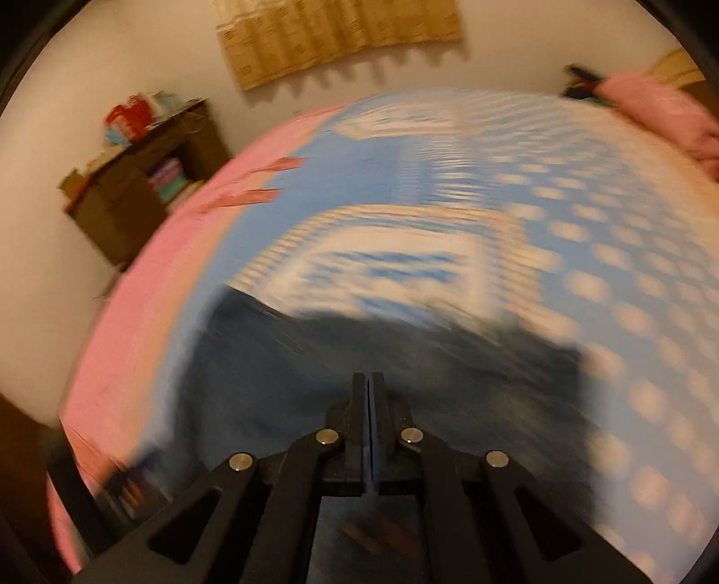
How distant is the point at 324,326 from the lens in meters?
0.259

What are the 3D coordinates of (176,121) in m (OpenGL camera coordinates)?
(-1.278, 1.287, -1.231)

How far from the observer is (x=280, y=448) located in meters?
0.190

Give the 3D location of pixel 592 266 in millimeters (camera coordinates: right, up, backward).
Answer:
(264, 49, -234)

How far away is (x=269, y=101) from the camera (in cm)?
150.0

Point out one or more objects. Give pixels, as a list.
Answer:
- pants [404, 360]

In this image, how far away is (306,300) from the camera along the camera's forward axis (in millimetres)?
295

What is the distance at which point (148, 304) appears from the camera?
0.347 m

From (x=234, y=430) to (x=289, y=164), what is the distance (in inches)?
21.68

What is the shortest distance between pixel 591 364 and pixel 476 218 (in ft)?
0.741

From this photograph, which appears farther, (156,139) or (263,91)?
(263,91)

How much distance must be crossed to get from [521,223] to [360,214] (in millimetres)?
220

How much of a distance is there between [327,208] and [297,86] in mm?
1747

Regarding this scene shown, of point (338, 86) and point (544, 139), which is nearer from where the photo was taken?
point (544, 139)

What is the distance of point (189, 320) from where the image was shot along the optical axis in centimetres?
31.8

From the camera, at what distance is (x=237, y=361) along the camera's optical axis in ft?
0.818

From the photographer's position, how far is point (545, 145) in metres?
0.431

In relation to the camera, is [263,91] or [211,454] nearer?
[211,454]
